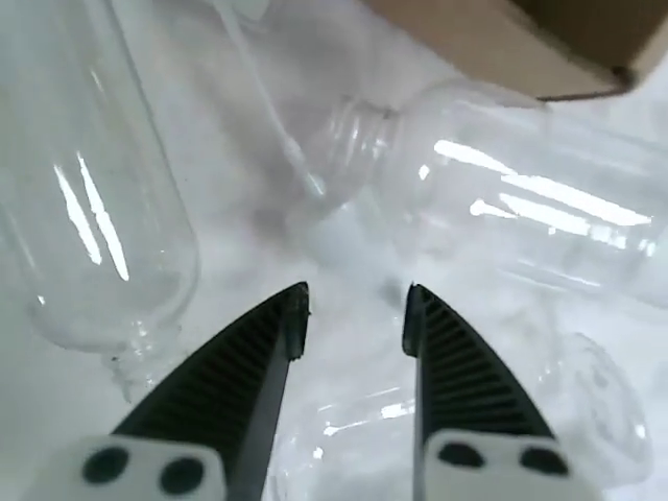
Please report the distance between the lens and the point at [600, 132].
138 mm

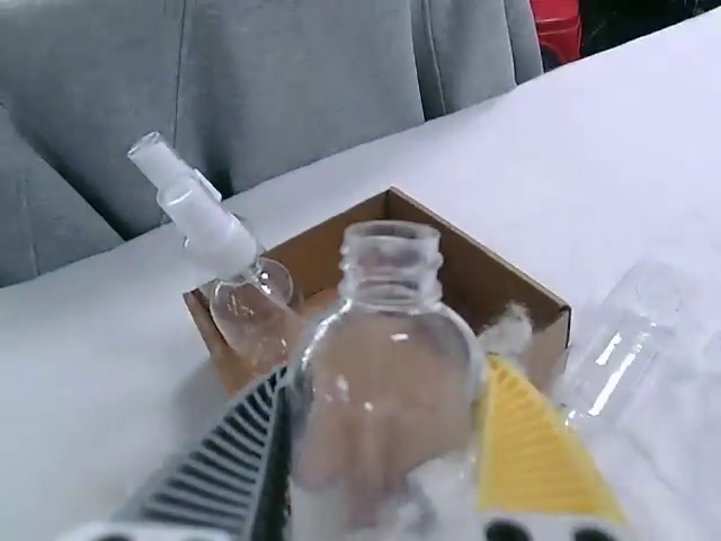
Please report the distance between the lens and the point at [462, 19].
490 mm

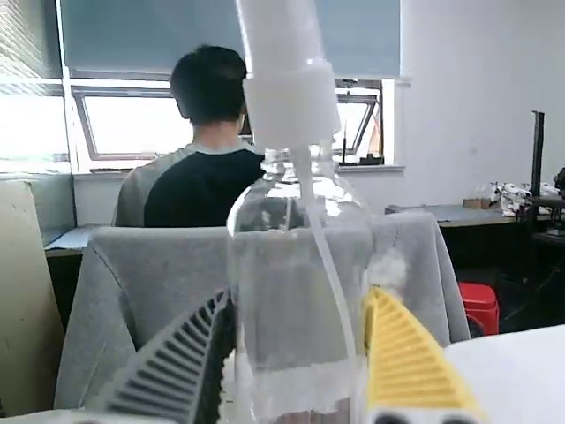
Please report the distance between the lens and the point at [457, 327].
590 mm

